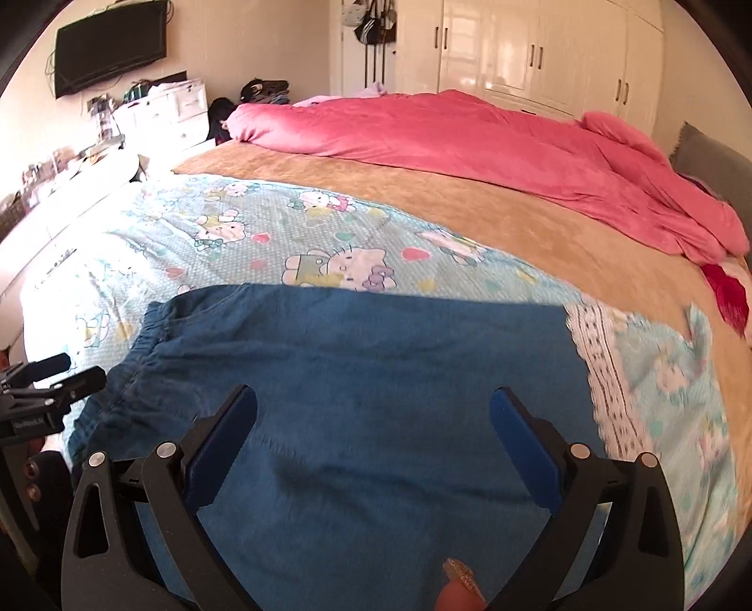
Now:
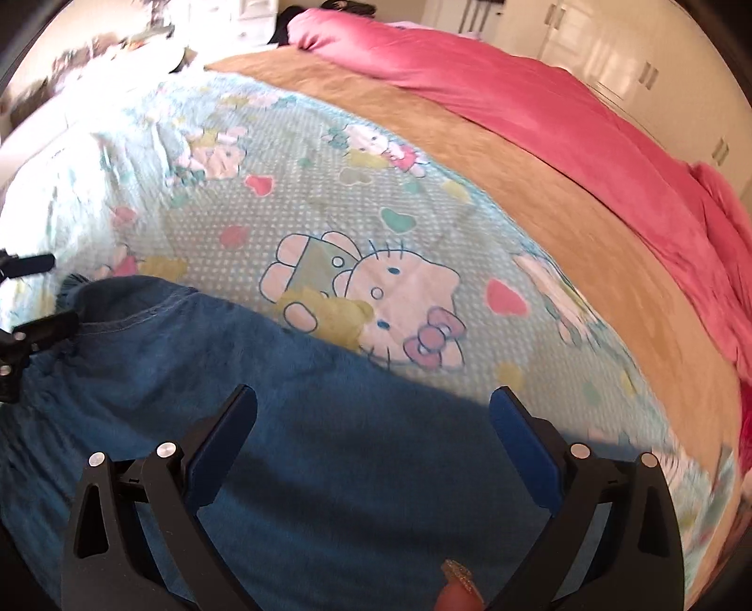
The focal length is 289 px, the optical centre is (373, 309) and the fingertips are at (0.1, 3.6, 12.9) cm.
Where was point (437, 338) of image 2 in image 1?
[379, 277]
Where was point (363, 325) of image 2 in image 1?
[339, 281]
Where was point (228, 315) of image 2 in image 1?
[271, 287]
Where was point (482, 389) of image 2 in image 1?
[411, 292]
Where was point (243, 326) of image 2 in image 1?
[281, 290]
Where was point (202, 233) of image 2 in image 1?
[238, 267]
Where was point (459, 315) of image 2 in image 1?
[388, 266]
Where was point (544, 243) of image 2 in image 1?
[439, 222]
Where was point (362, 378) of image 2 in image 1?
[343, 294]
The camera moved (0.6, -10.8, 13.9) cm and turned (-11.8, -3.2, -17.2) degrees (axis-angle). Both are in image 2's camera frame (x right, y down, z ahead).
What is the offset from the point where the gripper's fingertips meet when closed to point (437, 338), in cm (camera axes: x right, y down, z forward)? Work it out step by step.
Match in image 1: (379, 277)
Lens distortion: small
Corrected for the turn = (379, 277) rotated by (11.8, 3.2, 17.2) degrees = (414, 221)
Shift in y = 221 - 338 = -117 px
Pixels from centre = 221 - 309 = -88 px
Depth = (focal length * move down - pixels from centre * move ahead) / shift = (289 * (-10.8) - (-88) * 13.9) / (-117) = (-3121.2 - (-1223.2)) / (-117) = -1898 / (-117) = 16.2 cm
Right of the camera = (x - centre x) * depth / focal length = (437 - 373) * 16.2 / 289 = 3.6 cm
Down from the camera = (y - centre y) * depth / focal length = (338 - 309) * 16.2 / 289 = 1.6 cm
Offset = (right, down, depth) - fingertips = (3.6, 1.6, 16.2) - (0.1, 3.6, 12.9) = (3.5, -2.0, 3.3) cm
Between the fingers? no
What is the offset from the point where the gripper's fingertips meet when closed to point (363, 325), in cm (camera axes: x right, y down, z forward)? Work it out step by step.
Match in image 1: (339, 281)
Lens distortion: small
Corrected for the turn = (339, 281) rotated by (11.8, 3.2, 17.2) degrees = (373, 213)
Shift in y = 213 - 325 = -112 px
Pixels from centre = 213 - 309 = -96 px
Depth = (focal length * move down - pixels from centre * move ahead) / shift = (289 * (-10.8) - (-96) * 13.9) / (-112) = (-3121.2 - (-1334.4)) / (-112) = -1786.8 / (-112) = 16.0 cm
Right of the camera = (x - centre x) * depth / focal length = (363 - 373) * 16.0 / 289 = -0.6 cm
Down from the camera = (y - centre y) * depth / focal length = (325 - 309) * 16.0 / 289 = 0.9 cm
Offset = (right, down, depth) - fingertips = (-0.6, 0.9, 16.0) - (0.1, 3.6, 12.9) = (-0.7, -2.7, 3.1) cm
Between the fingers? no
